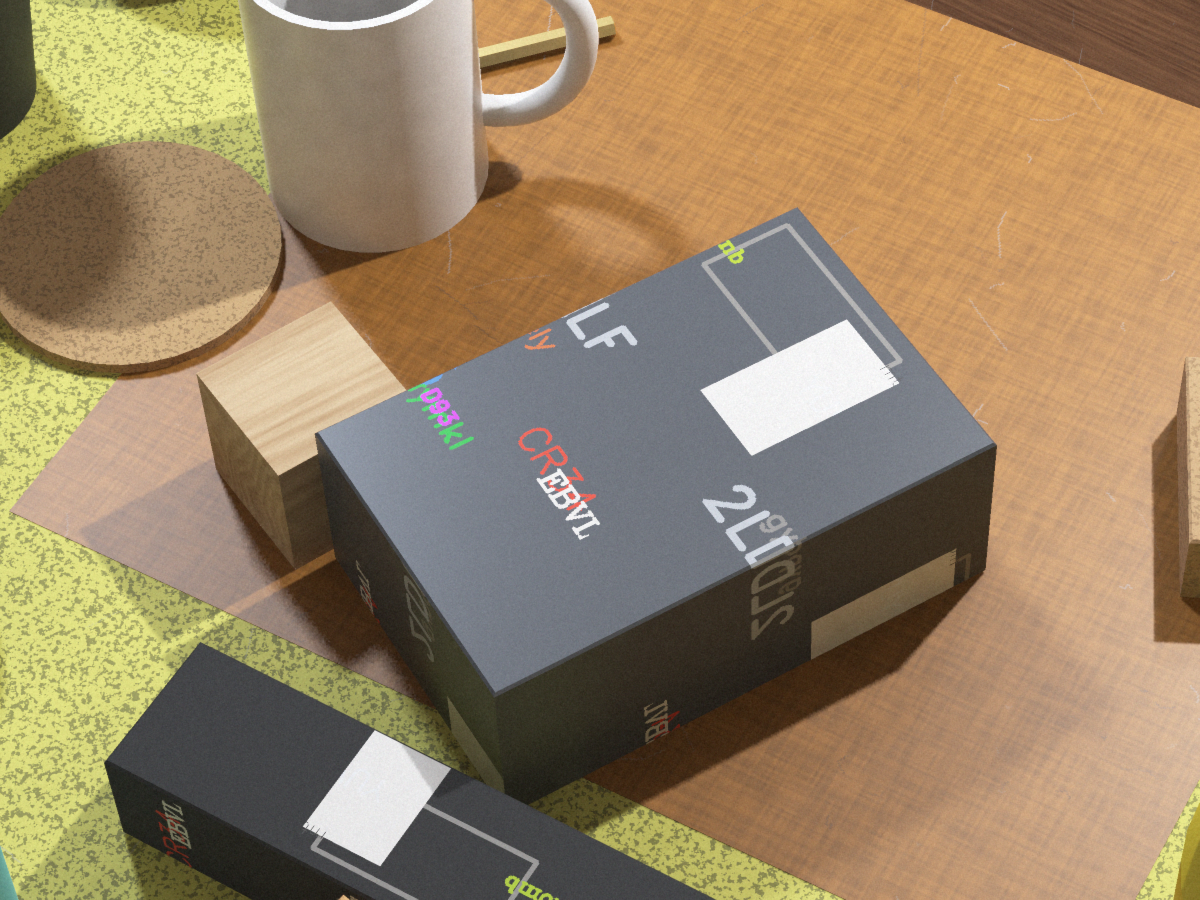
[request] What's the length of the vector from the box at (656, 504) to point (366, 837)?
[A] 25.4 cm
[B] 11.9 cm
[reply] B
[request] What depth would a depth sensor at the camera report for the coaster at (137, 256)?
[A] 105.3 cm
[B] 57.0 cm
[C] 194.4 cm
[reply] A
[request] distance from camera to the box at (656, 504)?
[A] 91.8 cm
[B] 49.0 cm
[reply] A
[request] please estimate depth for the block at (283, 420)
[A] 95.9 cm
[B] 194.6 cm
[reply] A
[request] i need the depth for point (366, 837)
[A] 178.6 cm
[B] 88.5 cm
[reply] B
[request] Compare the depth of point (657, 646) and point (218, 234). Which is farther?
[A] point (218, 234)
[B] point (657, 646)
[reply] A
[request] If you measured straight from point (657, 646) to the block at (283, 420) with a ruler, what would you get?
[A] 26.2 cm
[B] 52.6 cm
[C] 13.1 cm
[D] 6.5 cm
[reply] C
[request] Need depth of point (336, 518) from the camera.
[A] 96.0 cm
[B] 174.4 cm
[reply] A
